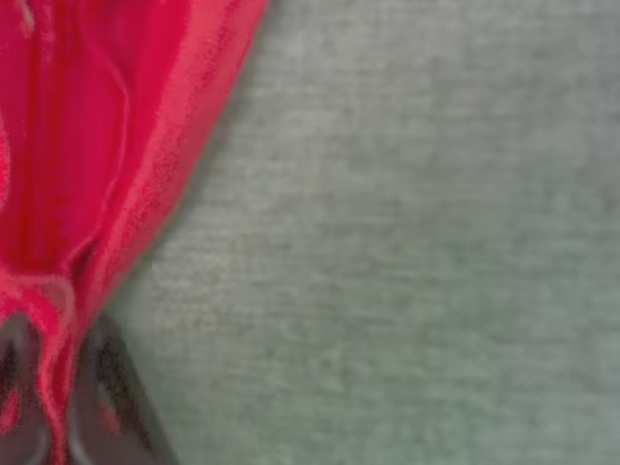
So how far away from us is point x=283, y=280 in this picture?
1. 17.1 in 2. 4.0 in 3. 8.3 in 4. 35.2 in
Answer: 2
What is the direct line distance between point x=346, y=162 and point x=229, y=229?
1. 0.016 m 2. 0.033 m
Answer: 1
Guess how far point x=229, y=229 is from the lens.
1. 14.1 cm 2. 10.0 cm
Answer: 2
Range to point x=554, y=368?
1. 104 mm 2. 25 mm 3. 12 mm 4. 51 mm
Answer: 1
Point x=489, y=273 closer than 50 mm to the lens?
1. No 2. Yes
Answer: 1
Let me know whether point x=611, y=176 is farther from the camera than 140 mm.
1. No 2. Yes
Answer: 1
